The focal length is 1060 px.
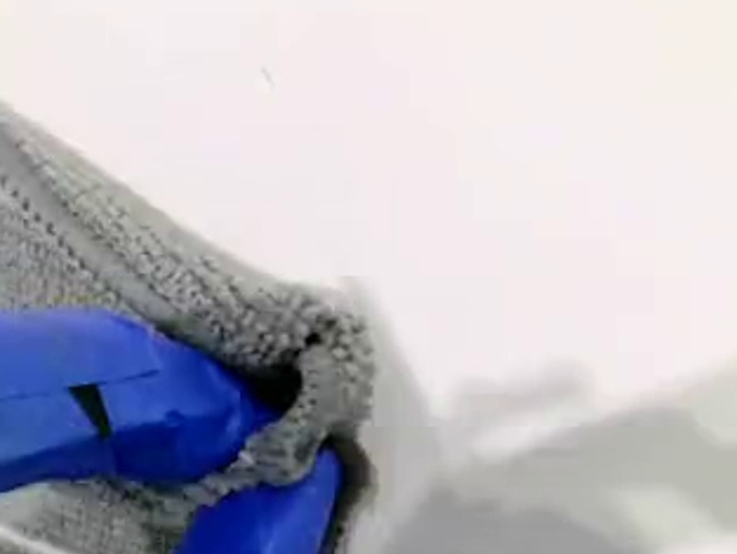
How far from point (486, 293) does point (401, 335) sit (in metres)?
0.013

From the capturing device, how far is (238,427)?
0.416 feet

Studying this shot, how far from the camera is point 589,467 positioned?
135 millimetres

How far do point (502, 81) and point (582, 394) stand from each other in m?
0.040

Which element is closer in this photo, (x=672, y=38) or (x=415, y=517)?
(x=672, y=38)

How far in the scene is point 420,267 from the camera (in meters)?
0.133

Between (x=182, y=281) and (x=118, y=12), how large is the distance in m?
0.034

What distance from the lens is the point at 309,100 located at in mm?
130

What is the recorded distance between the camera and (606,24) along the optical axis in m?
0.114

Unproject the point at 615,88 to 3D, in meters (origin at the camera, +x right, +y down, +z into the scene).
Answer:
(0.027, -0.020, 0.116)

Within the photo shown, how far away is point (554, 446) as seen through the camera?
0.446ft

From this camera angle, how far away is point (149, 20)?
0.133 metres

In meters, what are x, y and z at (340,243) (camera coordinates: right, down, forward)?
(-0.004, -0.004, 0.135)

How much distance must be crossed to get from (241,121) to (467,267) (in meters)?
0.033

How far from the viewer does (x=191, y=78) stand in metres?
0.134

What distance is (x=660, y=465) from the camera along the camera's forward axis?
5.21 inches

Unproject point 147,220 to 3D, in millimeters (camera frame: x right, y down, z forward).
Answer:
(-29, -7, 143)

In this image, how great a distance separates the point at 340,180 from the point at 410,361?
25 millimetres

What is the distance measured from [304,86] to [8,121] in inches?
1.72
